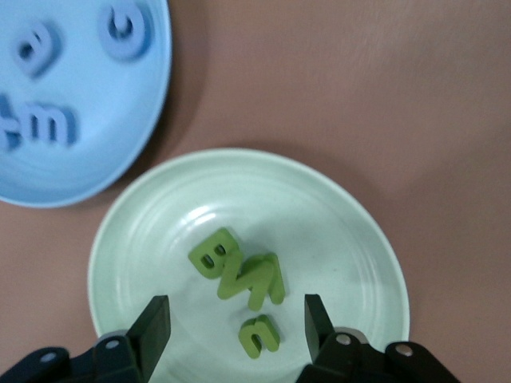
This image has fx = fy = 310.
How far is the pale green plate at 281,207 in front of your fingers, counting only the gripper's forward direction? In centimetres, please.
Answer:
3.3 centimetres.
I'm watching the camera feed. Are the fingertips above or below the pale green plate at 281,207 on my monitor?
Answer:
Below.
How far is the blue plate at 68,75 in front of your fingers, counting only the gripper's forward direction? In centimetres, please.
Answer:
5.5 centimetres.
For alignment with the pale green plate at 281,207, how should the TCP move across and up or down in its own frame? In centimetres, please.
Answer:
Right 2.6 centimetres, up 4.7 centimetres.
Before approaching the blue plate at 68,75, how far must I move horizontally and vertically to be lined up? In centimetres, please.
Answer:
Left 11.3 centimetres, up 13.2 centimetres.
